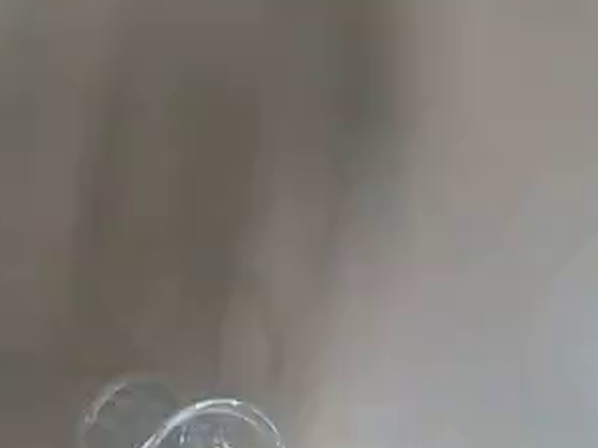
quick q: the spot at pixel 401,265 under 0.2 m from the cam? Return a boolean.
False

Which one's further back, the spot at pixel 566,412 or the spot at pixel 382,227?
The spot at pixel 566,412

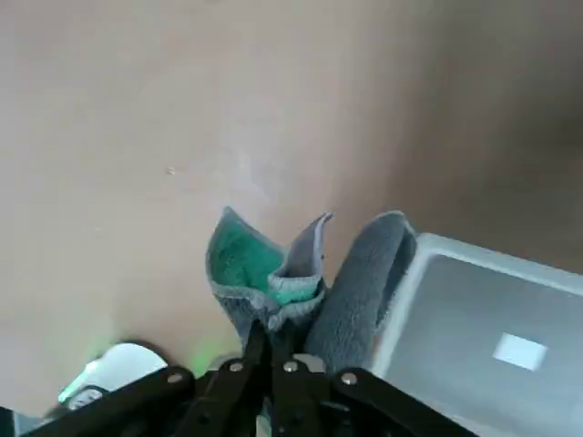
quick q: the grey-green cloth seen at 355,291 under 0.27 m from the cam? Return a boolean.
True

Which one's further back, the spot at pixel 345,264 or the spot at pixel 419,162?
The spot at pixel 419,162

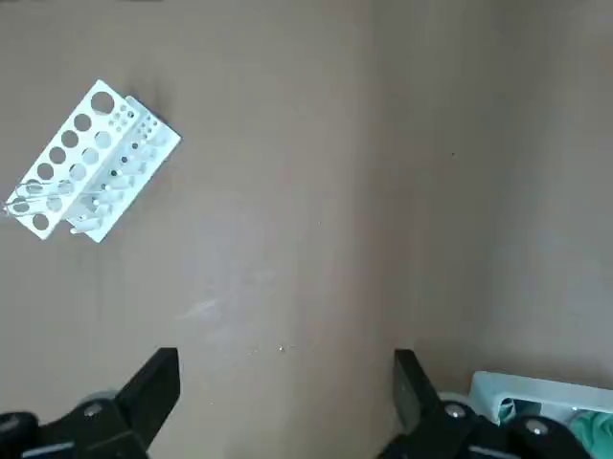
quick q: the spot at pixel 22,314 under 0.9 m from the cam? Return a boolean.
True

Which one's further back, the perforated white rack seen at 87,163 or the spot at pixel 321,382?
The spot at pixel 321,382

